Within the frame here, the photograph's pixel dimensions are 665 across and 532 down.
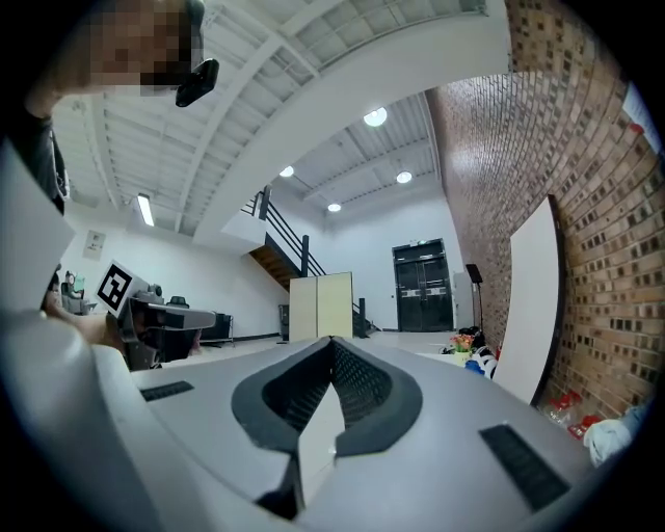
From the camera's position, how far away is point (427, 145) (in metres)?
3.857

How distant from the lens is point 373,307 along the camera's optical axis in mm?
5950

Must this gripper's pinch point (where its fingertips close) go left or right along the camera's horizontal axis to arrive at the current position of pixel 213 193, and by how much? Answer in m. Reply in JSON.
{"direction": "left", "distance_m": 2.006}

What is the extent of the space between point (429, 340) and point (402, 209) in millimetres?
4944

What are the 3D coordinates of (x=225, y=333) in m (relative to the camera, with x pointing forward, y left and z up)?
(3.178, 2.603, -1.734)

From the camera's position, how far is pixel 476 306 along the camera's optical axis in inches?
120.63

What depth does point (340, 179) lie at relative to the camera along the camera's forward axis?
5618 millimetres

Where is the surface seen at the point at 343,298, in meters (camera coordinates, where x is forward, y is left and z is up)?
(3.163, -0.214, -0.761)

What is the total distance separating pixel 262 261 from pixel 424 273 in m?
5.587

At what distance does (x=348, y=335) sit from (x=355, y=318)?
8.093 feet

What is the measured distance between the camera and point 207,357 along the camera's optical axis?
2.254m

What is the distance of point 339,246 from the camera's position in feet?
24.176

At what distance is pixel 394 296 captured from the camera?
18.396 feet

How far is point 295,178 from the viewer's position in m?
5.776

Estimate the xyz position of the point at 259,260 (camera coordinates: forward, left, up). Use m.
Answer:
(4.623, 2.308, 0.049)

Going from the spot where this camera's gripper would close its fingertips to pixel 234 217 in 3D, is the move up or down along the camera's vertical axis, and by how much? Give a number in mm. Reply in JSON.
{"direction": "up", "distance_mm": 998}

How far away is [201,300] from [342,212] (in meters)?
6.717

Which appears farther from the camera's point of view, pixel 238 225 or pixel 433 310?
pixel 433 310

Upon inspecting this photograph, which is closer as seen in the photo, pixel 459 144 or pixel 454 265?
pixel 459 144

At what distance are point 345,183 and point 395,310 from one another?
17.933 ft

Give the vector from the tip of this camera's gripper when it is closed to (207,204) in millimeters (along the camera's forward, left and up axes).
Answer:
(2249, 2336, 1129)

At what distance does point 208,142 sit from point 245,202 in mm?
909

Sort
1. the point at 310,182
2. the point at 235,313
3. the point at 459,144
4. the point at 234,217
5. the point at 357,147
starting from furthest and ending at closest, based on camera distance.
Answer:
the point at 310,182 → the point at 357,147 → the point at 235,313 → the point at 234,217 → the point at 459,144

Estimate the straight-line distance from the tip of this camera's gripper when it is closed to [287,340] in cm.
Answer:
504.4

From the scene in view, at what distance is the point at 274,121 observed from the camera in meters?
0.944

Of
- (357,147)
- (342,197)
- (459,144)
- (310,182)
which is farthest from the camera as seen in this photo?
(342,197)

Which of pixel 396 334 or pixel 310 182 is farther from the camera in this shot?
pixel 310 182
